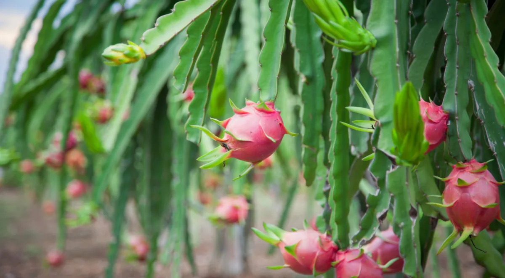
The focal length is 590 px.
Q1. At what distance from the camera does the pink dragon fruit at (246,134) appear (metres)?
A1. Approx. 0.898 metres.

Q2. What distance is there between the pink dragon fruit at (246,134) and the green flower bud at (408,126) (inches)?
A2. Approx. 9.5 inches.

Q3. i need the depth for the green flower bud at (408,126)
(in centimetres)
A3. Approx. 80.2 centimetres.

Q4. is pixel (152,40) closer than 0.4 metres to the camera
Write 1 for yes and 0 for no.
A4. 0

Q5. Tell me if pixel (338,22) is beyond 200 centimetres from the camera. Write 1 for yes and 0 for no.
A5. 0

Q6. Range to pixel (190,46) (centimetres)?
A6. Approx. 109.5 centimetres.

